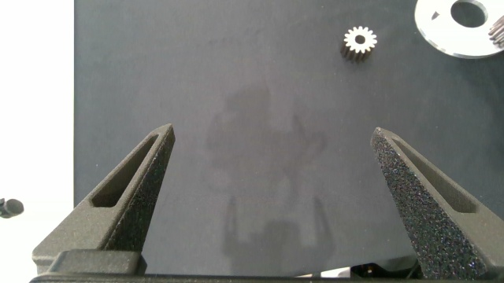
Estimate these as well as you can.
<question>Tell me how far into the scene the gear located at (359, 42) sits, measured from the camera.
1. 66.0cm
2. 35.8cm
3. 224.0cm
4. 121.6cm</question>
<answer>2</answer>
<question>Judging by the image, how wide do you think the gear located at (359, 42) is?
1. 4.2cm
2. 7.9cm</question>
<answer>1</answer>
